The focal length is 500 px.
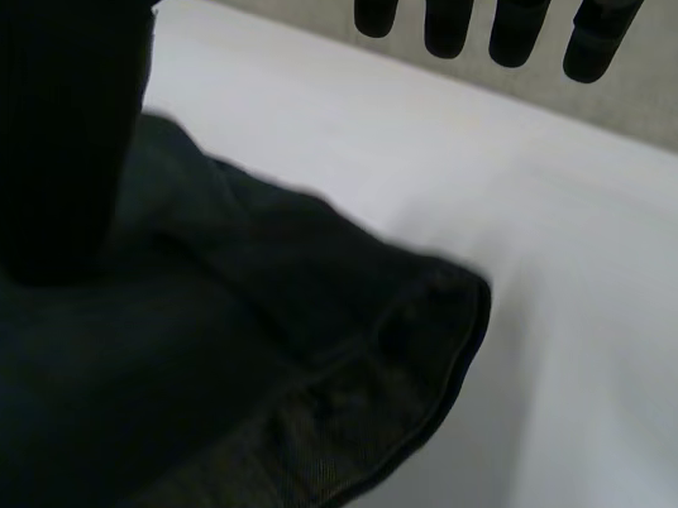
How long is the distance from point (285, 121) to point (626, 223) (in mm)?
265

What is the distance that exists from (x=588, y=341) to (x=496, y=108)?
0.34 meters

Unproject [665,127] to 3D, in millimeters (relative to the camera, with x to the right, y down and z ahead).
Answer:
(341, -132, 500)

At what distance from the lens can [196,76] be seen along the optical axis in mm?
441

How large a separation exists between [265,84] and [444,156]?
0.18 meters

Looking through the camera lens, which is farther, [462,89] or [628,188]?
[462,89]

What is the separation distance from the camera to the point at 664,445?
20.0 centimetres

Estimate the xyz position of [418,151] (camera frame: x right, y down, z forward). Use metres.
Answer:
(0.062, -0.081, 0.389)

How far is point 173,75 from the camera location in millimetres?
434

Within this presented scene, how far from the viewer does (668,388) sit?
22.5cm

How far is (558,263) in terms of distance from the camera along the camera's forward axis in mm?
292

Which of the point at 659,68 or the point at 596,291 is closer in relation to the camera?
the point at 596,291

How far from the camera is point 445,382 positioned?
204 mm

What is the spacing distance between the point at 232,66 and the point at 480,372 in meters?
0.39

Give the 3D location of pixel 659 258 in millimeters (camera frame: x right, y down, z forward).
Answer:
(209, 3, 318)

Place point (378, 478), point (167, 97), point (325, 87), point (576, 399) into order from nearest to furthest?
1. point (378, 478)
2. point (576, 399)
3. point (167, 97)
4. point (325, 87)

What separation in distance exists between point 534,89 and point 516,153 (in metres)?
0.17

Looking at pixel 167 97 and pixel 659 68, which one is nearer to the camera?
pixel 167 97

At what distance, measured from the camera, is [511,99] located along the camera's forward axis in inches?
21.96

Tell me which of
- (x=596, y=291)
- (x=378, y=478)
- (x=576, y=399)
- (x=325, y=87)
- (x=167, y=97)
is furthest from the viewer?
(x=325, y=87)

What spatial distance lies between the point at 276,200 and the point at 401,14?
40.6 centimetres

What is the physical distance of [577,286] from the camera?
10.92 inches

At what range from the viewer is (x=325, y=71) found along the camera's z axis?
1.696 feet
